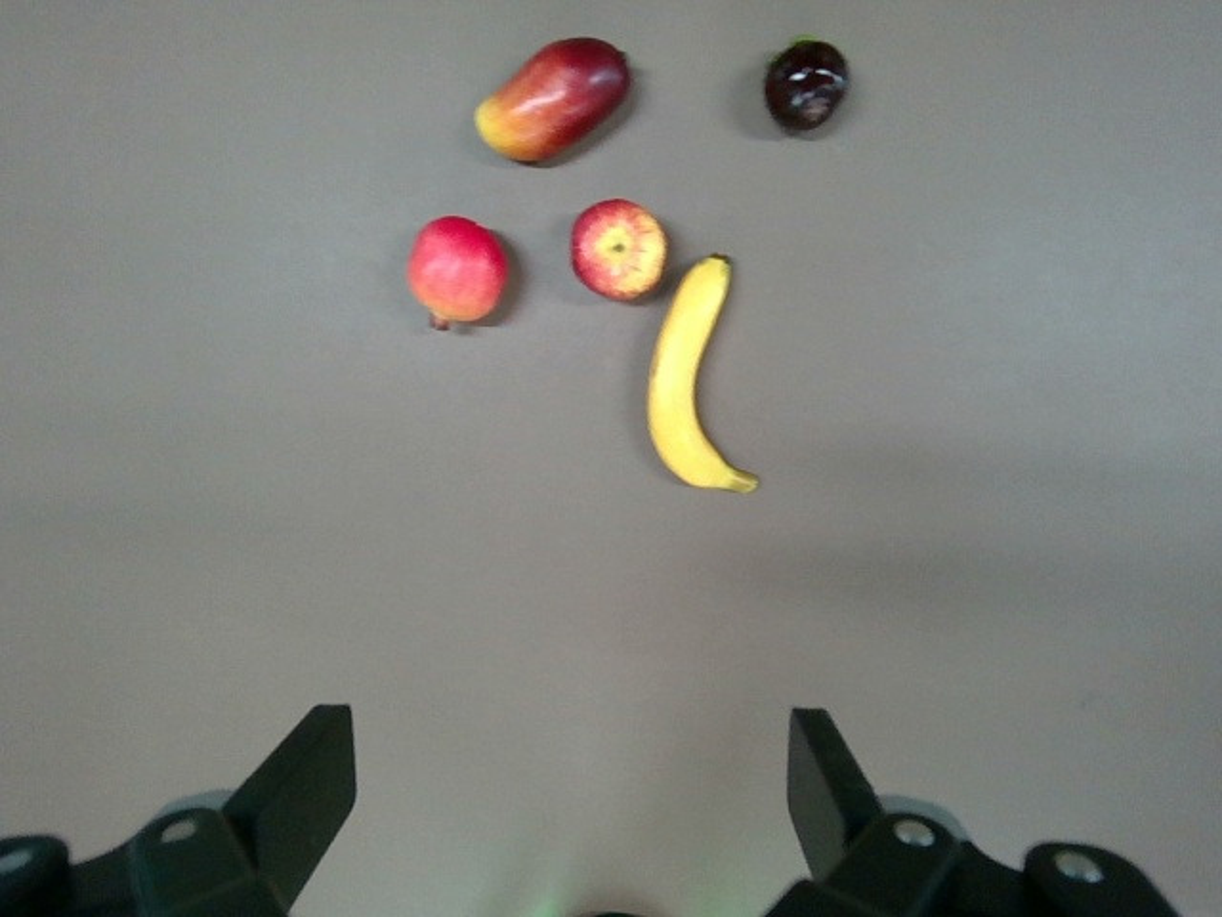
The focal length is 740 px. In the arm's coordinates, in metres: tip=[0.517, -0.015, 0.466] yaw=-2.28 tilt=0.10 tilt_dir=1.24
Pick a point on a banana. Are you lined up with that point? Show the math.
Banana: pixel (676, 430)
Where the gripper would land: (657, 470)
Offset right in the image ~ 0.018 m
Offset up in the image ~ 0.036 m
Image right, in the arm's axes = (cos(yaw), sin(yaw)) = (cos(-2.28), sin(-2.28)) = (-0.651, -0.759)
Image up, in the arm's axes = (-sin(yaw), cos(yaw)) = (0.759, -0.651)
Move = offset right * image right + offset up * image up = 0.018 * (-0.651, -0.759) + 0.036 * (0.759, -0.651) = (0.016, -0.037) m
Target = tip + move = (0.517, -0.015) + (0.016, -0.037) = (0.533, -0.052) m
Length of the move = sqrt(0.016**2 + (-0.037)**2) = 0.040 m
Lined up (within 0.02 m)? 0.040 >= 0.02, so no
